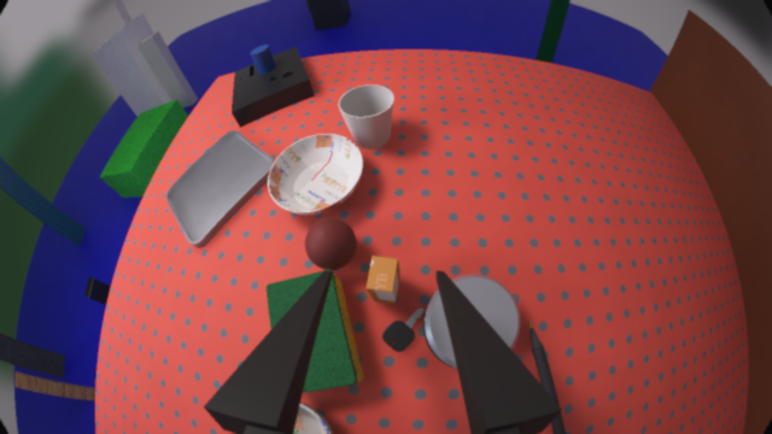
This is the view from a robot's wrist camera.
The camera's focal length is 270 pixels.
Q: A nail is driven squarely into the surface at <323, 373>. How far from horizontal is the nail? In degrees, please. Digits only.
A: 90
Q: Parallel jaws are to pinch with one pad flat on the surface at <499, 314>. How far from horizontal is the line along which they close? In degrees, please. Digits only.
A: 90
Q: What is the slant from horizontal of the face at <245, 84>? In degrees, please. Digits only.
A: 0
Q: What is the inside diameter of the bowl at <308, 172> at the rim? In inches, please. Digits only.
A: 4
